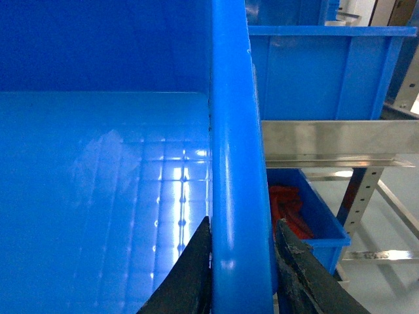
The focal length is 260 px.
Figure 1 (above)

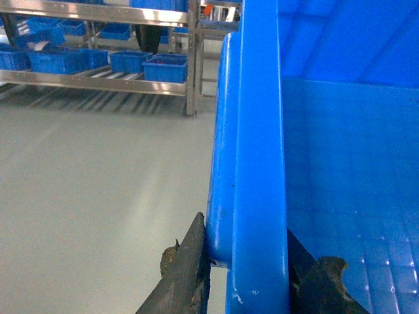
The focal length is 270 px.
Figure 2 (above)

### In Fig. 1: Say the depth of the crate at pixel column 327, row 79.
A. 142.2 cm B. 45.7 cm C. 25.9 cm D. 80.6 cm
B. 45.7 cm

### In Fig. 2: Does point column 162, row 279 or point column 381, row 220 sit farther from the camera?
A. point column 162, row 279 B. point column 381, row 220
B. point column 381, row 220

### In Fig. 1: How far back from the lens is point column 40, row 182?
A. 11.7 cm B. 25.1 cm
B. 25.1 cm

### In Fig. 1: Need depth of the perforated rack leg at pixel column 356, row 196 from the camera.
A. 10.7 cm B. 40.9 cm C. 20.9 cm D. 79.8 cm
D. 79.8 cm

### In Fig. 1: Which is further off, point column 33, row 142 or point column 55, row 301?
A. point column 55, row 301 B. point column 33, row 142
B. point column 33, row 142

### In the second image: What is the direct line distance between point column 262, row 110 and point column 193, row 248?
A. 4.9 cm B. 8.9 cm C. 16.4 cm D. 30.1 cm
A. 4.9 cm

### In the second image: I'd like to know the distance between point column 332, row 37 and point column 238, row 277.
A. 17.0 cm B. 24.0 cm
B. 24.0 cm

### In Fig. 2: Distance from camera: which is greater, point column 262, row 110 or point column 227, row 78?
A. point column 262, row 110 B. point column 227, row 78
B. point column 227, row 78

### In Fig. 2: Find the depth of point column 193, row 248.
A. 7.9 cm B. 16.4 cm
A. 7.9 cm

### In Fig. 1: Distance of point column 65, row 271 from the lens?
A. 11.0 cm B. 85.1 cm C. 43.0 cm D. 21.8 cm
D. 21.8 cm

